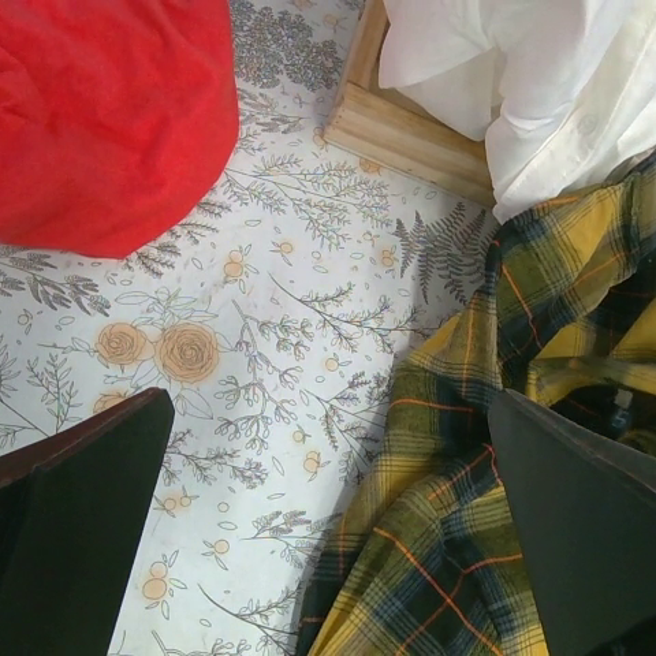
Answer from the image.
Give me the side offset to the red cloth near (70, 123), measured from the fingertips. Approximately 16 centimetres to the left.
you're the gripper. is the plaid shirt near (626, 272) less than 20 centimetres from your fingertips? No.
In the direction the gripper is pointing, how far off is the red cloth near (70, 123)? Estimated 23 centimetres.
